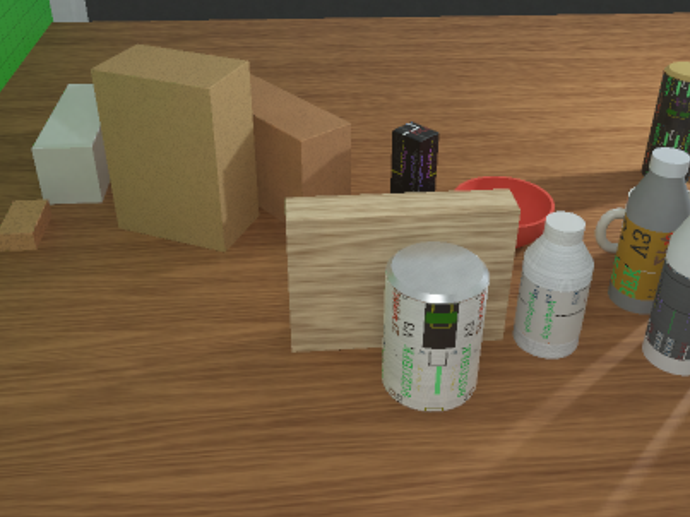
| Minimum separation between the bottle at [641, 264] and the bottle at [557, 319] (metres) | 0.058 |
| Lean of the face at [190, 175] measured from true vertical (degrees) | 0 |
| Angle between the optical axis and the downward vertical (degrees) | 55 |
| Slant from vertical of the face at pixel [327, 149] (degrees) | 0 |
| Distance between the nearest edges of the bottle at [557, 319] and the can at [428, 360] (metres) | 0.052 |
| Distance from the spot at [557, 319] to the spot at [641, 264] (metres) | 0.105 |
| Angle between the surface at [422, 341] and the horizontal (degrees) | 90 |
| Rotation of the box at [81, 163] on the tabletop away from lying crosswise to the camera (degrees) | 85 |
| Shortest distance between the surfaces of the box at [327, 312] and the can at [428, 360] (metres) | 0.006 |
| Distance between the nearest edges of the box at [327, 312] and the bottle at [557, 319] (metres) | 0.010 |
